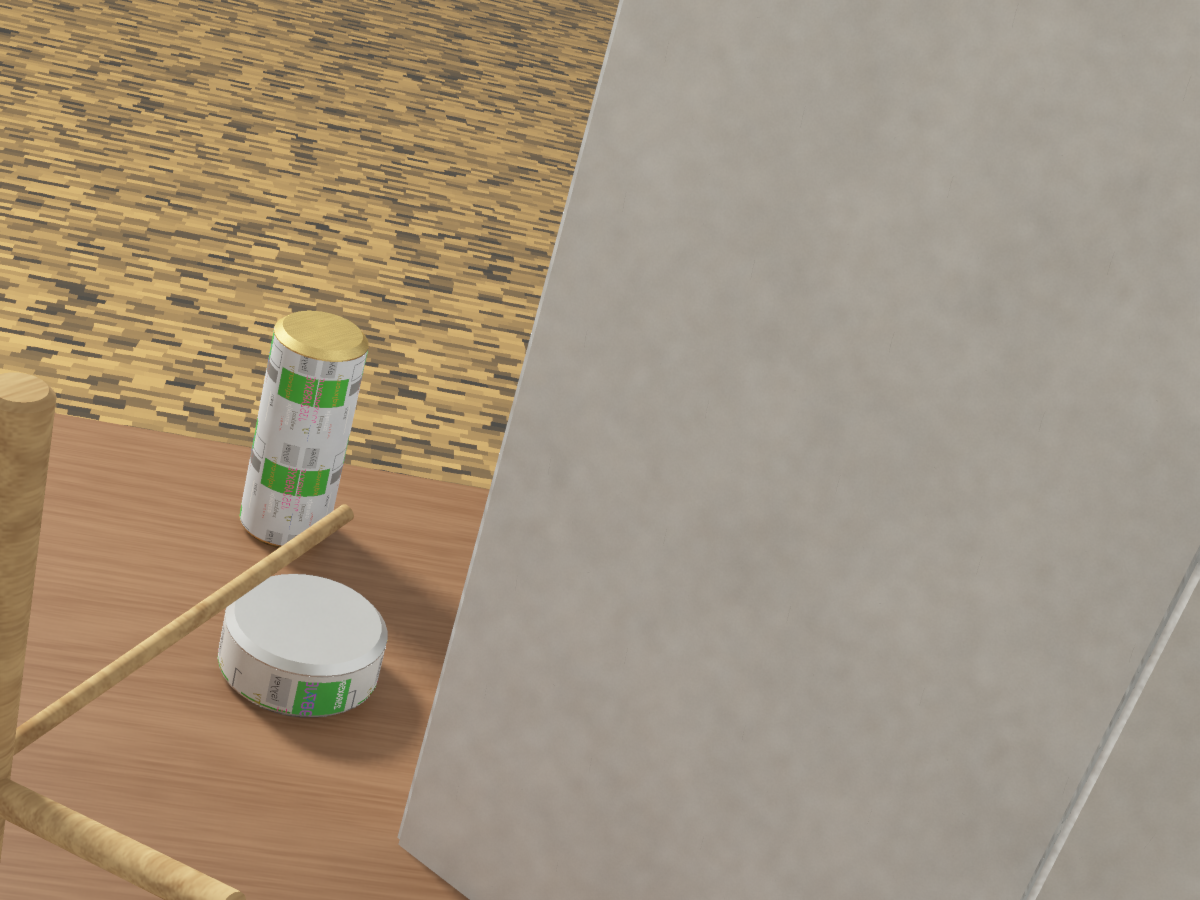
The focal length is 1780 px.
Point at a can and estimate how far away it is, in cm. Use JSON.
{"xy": [302, 646], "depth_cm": 90.8}
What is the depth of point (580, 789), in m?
0.773
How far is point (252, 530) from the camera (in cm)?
103.3
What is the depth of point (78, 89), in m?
3.728
